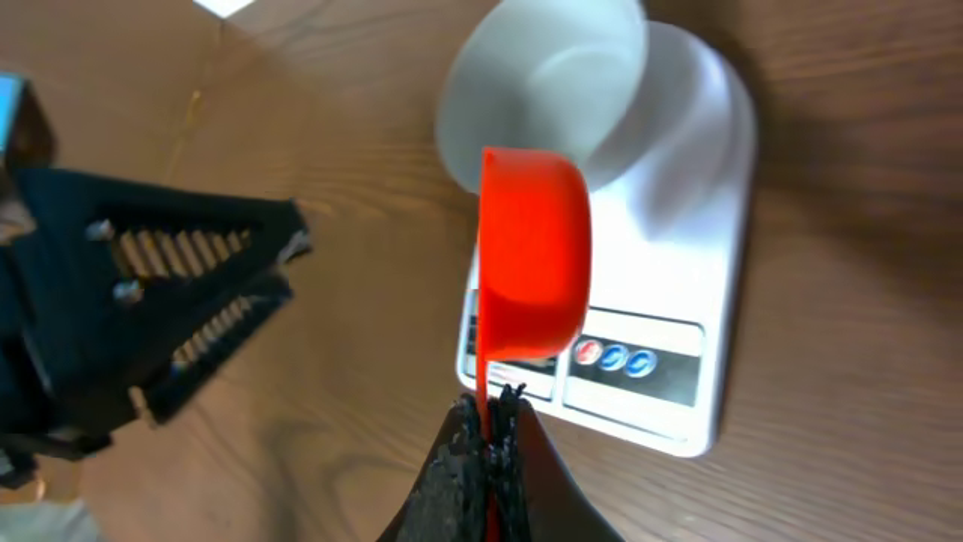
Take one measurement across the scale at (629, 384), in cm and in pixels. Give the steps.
Physical size ≈ 19.1 cm
Opposite edges: (593, 427), (721, 57)
Size in the image = sqrt((721 - 593)^2 + (427 - 57)^2) = 392 px
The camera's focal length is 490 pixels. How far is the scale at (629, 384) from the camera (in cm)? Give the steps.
Distance = focal length * physical size / size in the image = 490 * 19.1 / 392 = 23.9 cm
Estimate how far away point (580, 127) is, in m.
0.27
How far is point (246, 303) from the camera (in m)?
0.23
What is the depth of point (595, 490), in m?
0.26
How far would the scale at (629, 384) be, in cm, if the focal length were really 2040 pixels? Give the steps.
Distance = focal length * physical size / size in the image = 2040 * 19.1 / 392 = 99.4 cm
